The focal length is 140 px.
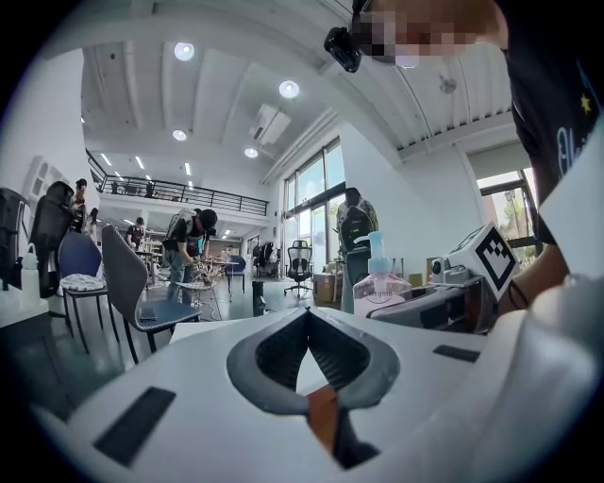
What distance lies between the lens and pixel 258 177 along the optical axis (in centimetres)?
620.4

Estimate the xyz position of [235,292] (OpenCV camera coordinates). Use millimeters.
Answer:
(-1398, 1124, 2645)

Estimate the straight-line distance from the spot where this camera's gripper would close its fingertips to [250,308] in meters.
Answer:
2.125

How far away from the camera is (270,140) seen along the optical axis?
4.424 m

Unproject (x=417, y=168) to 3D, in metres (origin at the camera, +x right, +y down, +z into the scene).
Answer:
(1.830, -1.125, 1.797)

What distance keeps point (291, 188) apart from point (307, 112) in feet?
9.181

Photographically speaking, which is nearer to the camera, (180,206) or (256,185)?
(180,206)

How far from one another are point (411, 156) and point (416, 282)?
2008 mm

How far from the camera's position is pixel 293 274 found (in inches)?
108.75

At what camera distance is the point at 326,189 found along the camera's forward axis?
12.811 feet

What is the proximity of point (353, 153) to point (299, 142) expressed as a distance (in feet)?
7.217

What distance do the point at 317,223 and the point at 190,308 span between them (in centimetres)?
384.9

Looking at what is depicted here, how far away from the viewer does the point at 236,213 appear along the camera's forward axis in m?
5.422

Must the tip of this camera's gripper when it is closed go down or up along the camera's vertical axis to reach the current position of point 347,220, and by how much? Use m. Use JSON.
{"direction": "up", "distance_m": 0.219}

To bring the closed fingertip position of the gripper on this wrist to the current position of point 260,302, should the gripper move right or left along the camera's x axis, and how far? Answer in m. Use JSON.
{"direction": "left", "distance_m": 0.156}

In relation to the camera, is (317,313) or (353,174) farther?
(353,174)

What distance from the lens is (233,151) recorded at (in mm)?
5389

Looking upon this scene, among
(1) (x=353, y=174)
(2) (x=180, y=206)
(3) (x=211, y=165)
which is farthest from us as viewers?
(3) (x=211, y=165)

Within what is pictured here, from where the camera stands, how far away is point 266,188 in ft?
21.243

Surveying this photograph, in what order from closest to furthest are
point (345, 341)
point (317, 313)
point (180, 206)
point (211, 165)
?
point (345, 341), point (317, 313), point (180, 206), point (211, 165)

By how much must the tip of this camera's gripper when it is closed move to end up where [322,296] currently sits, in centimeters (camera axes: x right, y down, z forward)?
(32.2, 100.0, 232.3)

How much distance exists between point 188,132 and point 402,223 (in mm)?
7539

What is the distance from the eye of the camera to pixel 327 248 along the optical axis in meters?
3.724

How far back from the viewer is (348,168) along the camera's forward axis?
2.962 meters

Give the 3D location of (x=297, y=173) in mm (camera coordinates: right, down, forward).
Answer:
(-238, -2537, 5255)

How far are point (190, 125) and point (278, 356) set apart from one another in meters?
7.089

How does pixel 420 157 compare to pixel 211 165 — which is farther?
pixel 211 165
